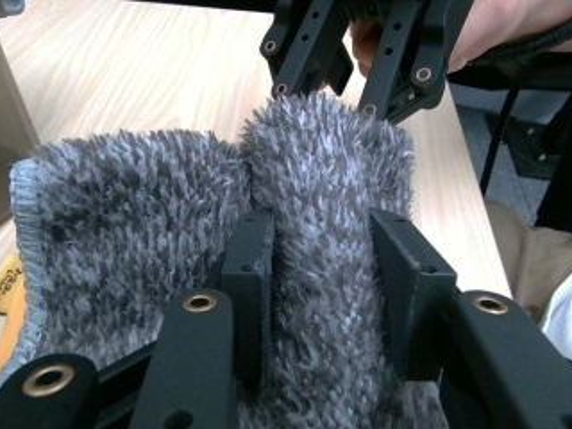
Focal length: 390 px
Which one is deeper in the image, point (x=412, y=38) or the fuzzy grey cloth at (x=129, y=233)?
point (x=412, y=38)
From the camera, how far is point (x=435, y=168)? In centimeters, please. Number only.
29.2
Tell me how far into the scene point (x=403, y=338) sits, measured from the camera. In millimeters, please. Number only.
77
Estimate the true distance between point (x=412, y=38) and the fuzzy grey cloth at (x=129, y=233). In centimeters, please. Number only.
12.5
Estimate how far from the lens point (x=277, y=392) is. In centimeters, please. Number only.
8.1
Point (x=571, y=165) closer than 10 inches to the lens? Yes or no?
No
